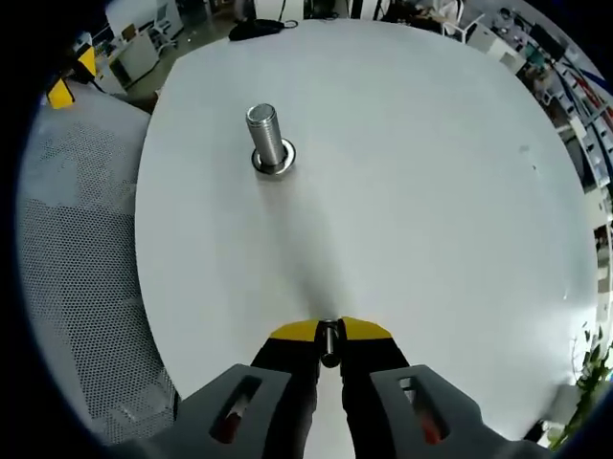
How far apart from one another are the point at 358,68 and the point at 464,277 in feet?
0.967

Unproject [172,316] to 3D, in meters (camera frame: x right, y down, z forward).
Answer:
(-0.135, 0.080, 0.136)

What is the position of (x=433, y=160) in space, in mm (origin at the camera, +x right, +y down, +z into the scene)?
(120, -74, 182)

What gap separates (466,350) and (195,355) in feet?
0.849

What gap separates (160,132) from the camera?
0.183 metres

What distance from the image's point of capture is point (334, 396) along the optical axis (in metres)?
0.127

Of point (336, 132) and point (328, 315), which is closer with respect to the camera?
point (328, 315)

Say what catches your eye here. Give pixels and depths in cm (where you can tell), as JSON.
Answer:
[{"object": "stud", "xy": [265, 134], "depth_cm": 11.5}, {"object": "small metal washer", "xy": [329, 344]}, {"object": "table", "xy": [412, 172], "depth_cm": 17.7}]

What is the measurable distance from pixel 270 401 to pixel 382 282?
0.127 metres

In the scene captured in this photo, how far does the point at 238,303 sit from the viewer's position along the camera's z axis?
0.471 ft

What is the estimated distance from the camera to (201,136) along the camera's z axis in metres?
0.180

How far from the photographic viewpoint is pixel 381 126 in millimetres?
189

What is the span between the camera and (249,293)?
146mm

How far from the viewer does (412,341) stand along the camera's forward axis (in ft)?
0.460

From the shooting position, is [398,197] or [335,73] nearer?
[398,197]

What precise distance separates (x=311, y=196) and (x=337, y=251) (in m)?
0.049

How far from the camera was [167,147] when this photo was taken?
0.177 meters

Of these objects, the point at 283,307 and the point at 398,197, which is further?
the point at 398,197
